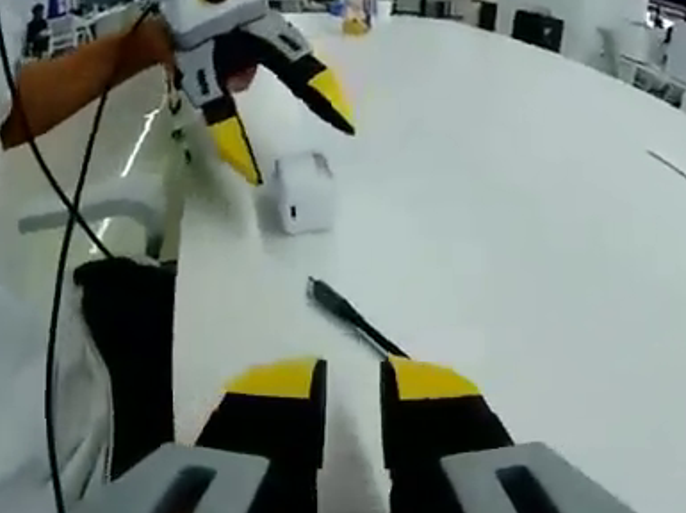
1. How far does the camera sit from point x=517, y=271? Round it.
22cm.
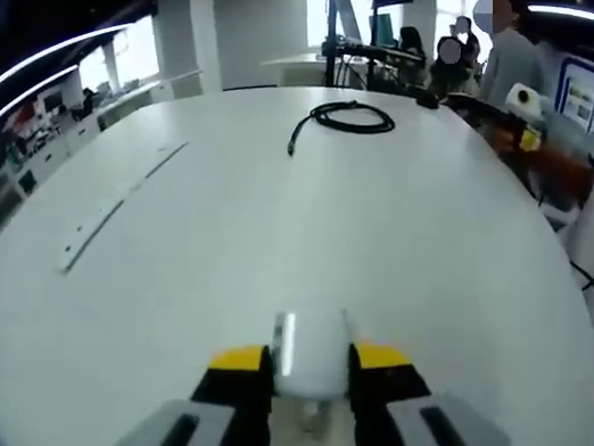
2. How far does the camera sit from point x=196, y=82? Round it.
324cm.
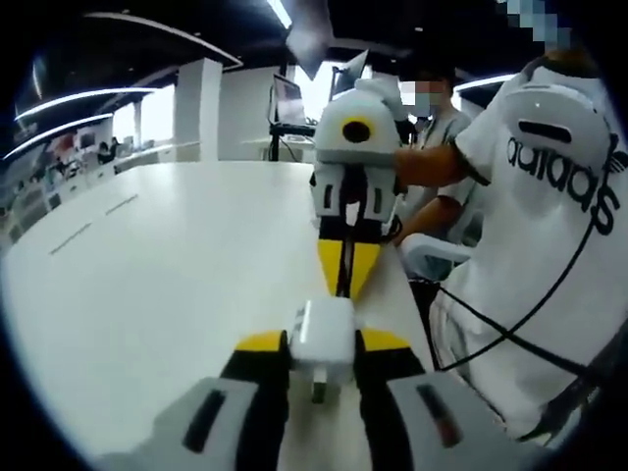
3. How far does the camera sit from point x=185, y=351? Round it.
11cm.
